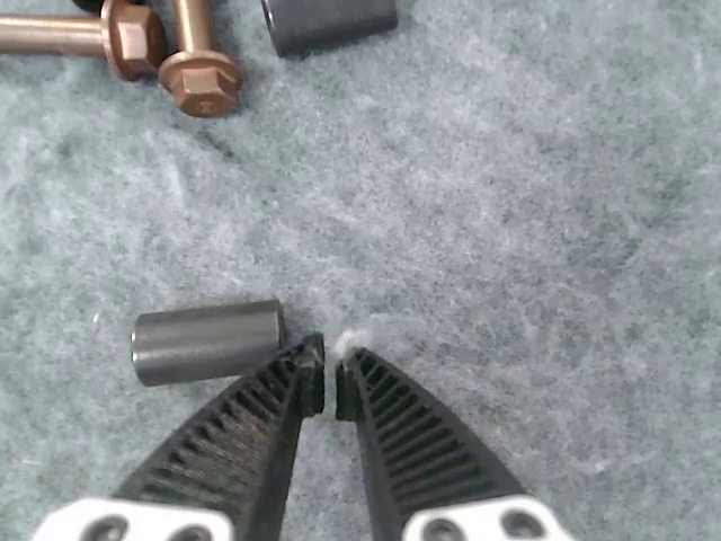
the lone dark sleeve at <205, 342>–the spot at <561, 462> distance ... 10.2 cm
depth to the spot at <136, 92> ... 14.3 cm
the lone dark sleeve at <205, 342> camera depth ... 12.8 cm
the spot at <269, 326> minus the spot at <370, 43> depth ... -2.1 cm
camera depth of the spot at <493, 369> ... 14.4 cm
